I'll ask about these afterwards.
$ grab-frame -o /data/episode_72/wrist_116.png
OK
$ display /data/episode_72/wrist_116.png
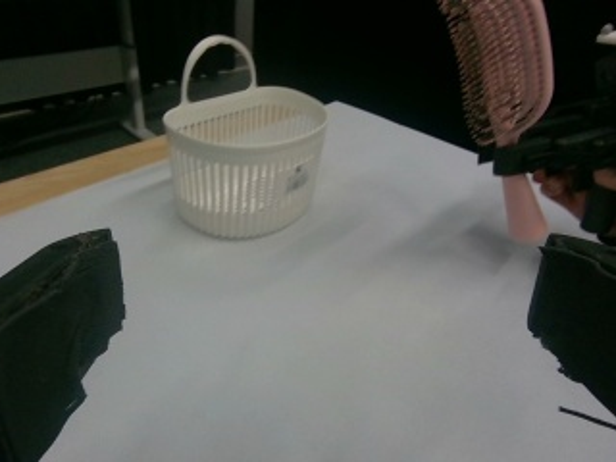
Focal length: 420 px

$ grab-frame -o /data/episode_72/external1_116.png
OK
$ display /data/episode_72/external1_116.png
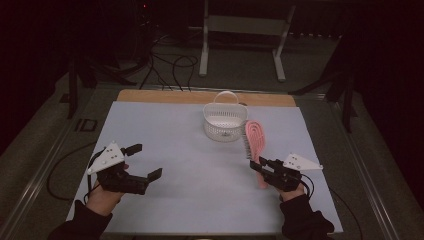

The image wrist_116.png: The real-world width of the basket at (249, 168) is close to 14.7 cm.
